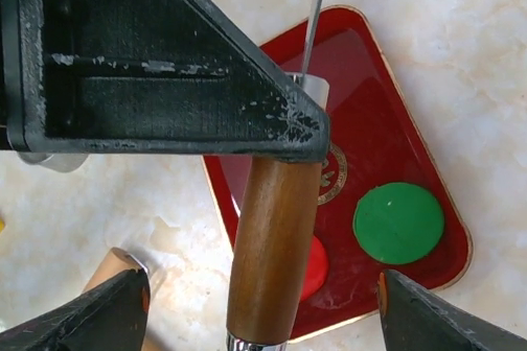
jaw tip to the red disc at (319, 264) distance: 20 centimetres.
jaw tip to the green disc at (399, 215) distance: 20 centimetres.
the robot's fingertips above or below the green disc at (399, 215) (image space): Below.
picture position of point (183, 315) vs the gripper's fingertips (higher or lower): Lower.
